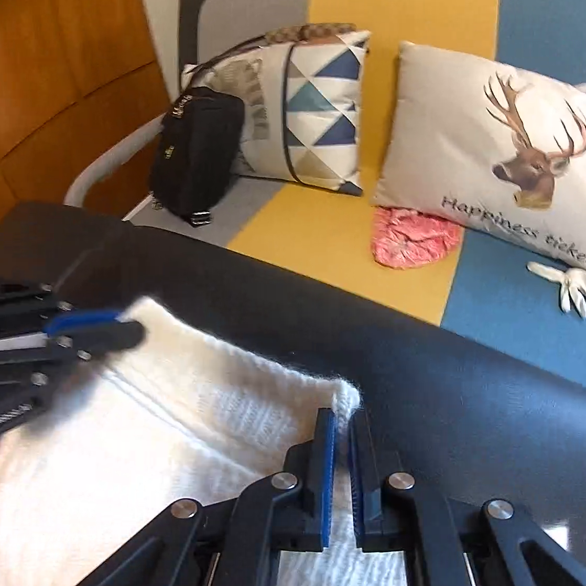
Query: Sorting detections by x descending, would the pink cloth near (407, 237) come after or before an object sitting exactly at the image centre? Answer in JSON.
Result: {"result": "before"}
Query: To shove the deer-print cushion near (509, 152) toward the middle of the image, which side of it do you press on, right or left? Answer in JSON.
Result: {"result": "right"}
